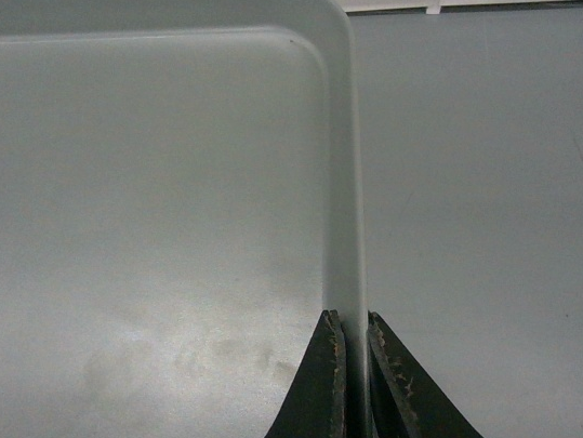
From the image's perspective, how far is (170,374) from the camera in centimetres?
10.4

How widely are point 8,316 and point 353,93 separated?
0.108 m

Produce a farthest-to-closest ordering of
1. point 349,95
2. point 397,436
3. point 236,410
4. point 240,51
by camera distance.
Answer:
point 240,51 → point 349,95 → point 236,410 → point 397,436

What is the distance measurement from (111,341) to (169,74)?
8.9 centimetres

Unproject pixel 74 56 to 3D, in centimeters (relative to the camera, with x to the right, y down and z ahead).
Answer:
(-7.6, -5.7, 15.4)

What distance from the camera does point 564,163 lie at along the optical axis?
1053 millimetres

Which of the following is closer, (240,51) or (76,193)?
(76,193)

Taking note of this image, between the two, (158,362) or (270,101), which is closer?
(158,362)

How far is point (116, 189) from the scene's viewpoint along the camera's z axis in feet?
0.420

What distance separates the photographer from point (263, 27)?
15.0 centimetres

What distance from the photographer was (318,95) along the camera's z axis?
139 mm

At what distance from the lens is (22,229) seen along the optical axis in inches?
4.89

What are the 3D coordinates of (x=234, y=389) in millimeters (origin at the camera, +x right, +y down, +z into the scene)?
(-13, 40, 101)

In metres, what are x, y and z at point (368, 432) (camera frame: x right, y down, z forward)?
(0.015, 0.042, 0.083)

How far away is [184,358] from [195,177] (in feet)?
0.170

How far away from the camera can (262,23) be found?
0.489 feet

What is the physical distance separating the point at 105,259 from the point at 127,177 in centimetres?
2.6

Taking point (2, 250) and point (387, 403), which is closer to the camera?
point (387, 403)

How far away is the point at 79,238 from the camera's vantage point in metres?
0.121

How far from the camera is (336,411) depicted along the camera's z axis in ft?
0.214

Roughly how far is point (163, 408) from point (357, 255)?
0.057 metres

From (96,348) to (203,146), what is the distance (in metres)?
0.064

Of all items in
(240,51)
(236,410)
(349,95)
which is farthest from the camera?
(240,51)
